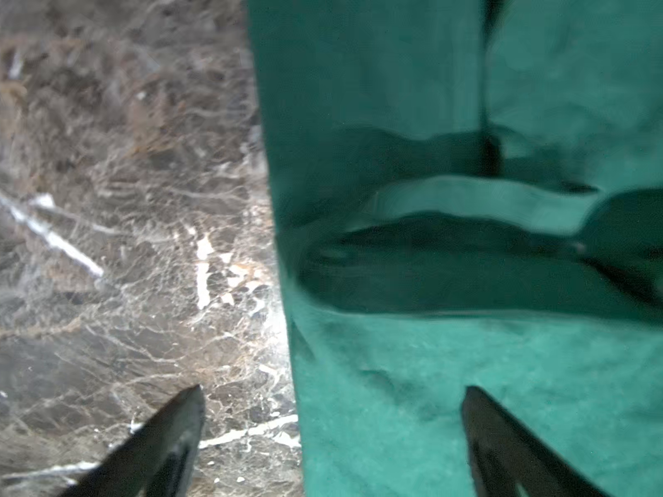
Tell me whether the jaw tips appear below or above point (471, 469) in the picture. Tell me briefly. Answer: In the picture, the jaw tips are above point (471, 469).
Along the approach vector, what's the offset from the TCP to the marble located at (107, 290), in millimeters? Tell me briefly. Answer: That'd be 62 mm.
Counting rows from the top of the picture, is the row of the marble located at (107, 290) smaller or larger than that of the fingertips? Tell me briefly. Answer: The row number is smaller for the marble located at (107, 290).
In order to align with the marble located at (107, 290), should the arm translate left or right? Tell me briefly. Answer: Left, that's it.
